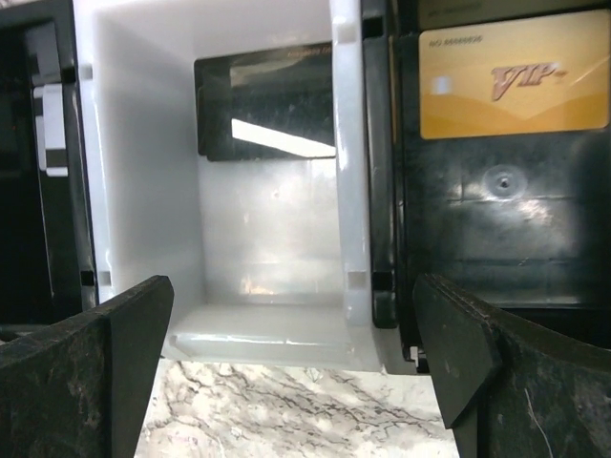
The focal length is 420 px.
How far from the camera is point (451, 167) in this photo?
0.210 meters

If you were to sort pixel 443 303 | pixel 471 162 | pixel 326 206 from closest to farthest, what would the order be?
pixel 443 303, pixel 471 162, pixel 326 206

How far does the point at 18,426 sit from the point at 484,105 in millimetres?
213

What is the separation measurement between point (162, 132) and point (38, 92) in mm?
122

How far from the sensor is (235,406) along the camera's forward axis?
26.1 centimetres

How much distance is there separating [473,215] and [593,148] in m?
0.062

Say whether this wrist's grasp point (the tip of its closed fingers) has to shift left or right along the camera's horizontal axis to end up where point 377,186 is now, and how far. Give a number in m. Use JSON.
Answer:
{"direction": "right", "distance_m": 0.030}

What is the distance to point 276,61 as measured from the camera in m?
0.230

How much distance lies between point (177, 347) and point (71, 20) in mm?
159

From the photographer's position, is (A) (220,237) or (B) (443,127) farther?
(A) (220,237)

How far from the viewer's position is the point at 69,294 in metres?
0.284

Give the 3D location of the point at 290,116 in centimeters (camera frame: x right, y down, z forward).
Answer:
(-0.8, -6.1, 22.8)

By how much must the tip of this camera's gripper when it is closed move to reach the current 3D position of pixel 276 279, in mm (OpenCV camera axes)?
(-13, 10, 94)

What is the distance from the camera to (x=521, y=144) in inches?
7.87

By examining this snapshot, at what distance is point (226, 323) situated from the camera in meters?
0.223

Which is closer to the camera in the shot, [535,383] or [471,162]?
[535,383]

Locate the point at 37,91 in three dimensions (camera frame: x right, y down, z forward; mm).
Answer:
(-173, -89, 268)

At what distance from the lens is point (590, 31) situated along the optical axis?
0.188 metres

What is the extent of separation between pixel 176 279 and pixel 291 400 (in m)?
0.102

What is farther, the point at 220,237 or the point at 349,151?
the point at 220,237

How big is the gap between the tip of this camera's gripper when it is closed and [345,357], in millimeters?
67

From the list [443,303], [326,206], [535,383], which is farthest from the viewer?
[326,206]

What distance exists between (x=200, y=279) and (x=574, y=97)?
220mm

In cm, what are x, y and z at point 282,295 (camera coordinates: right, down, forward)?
(-1.4, 3.9, 24.3)

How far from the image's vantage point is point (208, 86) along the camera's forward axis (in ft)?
0.789

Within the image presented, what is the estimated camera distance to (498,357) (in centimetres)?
8.6

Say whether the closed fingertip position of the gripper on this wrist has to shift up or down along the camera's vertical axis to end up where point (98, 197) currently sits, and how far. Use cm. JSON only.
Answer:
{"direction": "up", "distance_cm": 3.3}
